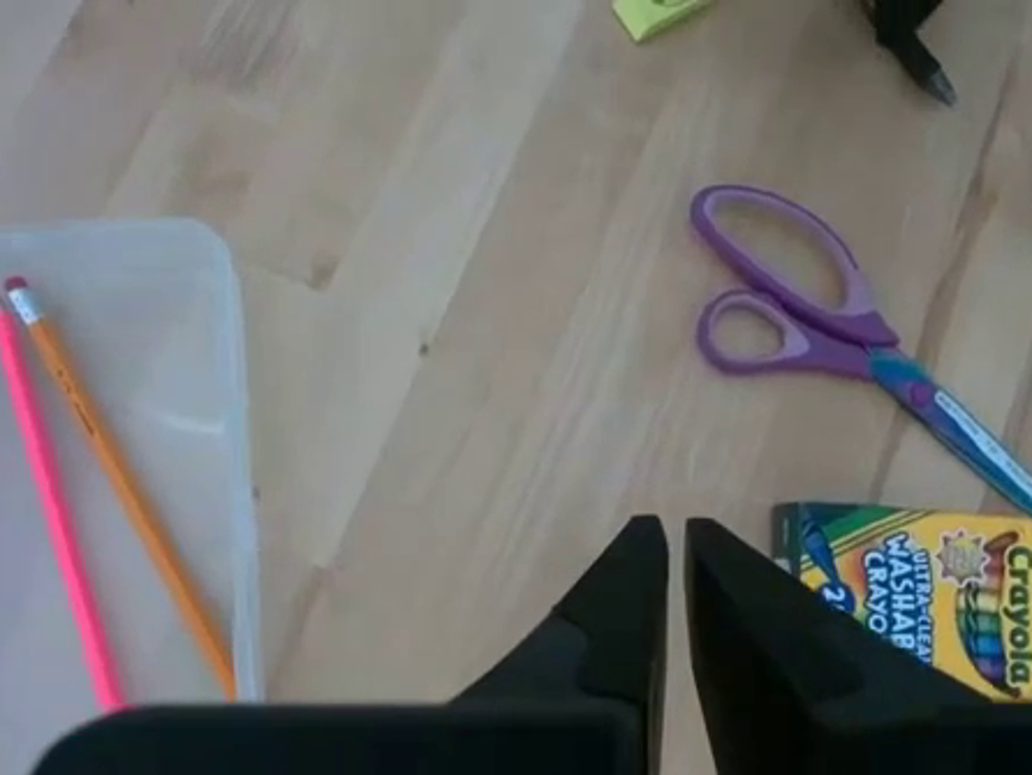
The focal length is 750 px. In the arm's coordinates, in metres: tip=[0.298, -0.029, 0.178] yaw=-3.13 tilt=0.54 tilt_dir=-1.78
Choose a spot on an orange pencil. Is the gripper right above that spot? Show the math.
Orange pencil: pixel (128, 491)
Going straight down, the gripper lands at: (577, 555)
Gap right in the image ≈ -0.164 m
Gap up in the image ≈ 0.023 m
Image right, in the arm's axes = (cos(yaw), sin(yaw)) = (cos(-3.13), sin(-3.13)) = (-1.000, -0.012)
Image up, in the arm's axes = (-sin(yaw), cos(yaw)) = (0.012, -1.000)
Move = gap right · image right + gap up · image up = -0.164 · (-1.000, -0.012) + 0.023 · (0.012, -1.000) = (0.164, -0.021) m
New position = tip + move = (0.298, -0.029) + (0.164, -0.021) = (0.462, -0.050) m
Length of the move = √(0.164² + (-0.021)²) = 0.165 m
Lined up (within 0.02 m)? 0.165 ≥ 0.02, so no
